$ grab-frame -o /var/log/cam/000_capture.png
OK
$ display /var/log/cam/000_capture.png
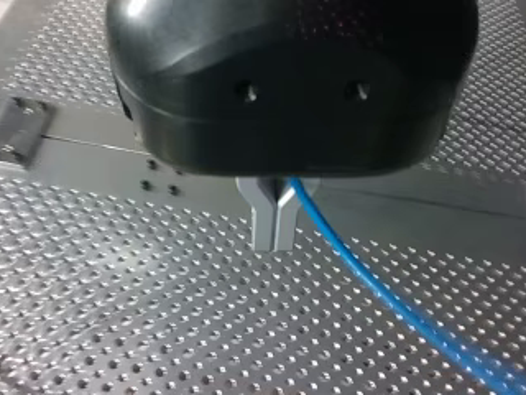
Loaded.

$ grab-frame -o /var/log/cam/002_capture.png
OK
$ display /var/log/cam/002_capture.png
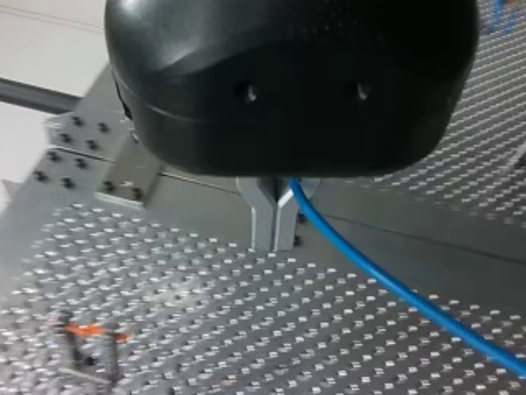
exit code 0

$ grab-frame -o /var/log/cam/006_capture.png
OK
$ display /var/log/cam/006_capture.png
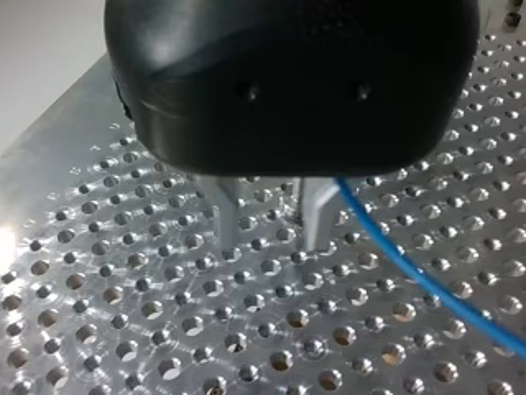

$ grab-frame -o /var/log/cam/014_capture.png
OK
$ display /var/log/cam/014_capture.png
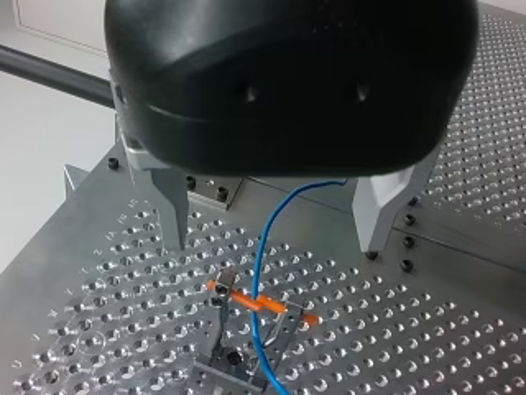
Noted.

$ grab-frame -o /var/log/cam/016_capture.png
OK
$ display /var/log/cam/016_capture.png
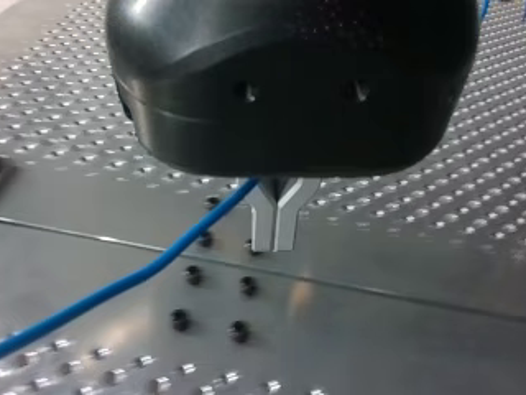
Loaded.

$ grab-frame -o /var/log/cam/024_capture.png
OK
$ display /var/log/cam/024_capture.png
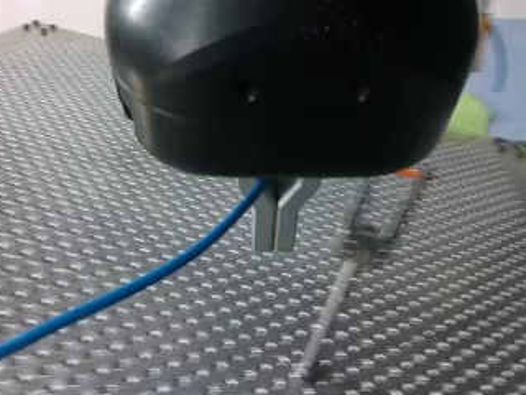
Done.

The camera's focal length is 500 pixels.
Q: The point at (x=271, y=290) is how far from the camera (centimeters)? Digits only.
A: 40.2
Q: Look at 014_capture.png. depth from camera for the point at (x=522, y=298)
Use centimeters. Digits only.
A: 43.3
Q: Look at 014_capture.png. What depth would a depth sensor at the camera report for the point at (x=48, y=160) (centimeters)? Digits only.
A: 150.6
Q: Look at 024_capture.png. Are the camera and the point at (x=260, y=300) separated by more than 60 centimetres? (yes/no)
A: no
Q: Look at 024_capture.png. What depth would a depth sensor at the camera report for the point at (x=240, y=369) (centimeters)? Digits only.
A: 33.0
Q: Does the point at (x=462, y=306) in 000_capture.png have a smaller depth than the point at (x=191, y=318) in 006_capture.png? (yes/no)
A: no
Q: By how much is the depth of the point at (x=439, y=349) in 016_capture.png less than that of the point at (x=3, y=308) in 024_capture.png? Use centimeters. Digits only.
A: 6.9
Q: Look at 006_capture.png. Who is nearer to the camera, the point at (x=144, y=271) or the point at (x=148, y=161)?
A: point at (x=144, y=271)
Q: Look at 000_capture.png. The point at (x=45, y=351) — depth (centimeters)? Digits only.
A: 41.6
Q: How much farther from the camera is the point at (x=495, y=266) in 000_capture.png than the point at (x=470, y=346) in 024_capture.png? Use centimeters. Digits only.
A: 13.8
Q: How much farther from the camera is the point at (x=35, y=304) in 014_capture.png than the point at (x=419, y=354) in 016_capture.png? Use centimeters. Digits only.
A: 7.3
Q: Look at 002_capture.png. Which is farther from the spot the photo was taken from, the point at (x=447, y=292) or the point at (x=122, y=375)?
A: point at (x=447, y=292)
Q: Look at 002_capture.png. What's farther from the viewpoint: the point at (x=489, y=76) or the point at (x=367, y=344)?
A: point at (x=489, y=76)
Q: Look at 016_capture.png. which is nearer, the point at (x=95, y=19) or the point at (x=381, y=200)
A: point at (x=381, y=200)
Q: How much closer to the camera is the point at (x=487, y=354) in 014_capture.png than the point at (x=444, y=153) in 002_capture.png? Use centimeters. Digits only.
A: 24.5
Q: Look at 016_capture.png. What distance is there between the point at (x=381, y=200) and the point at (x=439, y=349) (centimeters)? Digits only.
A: 11.8
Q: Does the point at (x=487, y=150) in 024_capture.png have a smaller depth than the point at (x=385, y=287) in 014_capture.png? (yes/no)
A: no
